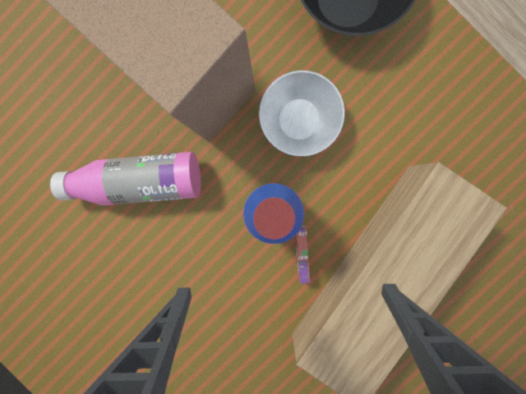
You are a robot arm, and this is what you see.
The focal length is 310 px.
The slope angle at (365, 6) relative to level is 0°.
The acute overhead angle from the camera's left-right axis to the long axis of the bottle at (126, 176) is 5°.
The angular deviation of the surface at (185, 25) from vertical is 90°.
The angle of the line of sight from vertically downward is 2°.
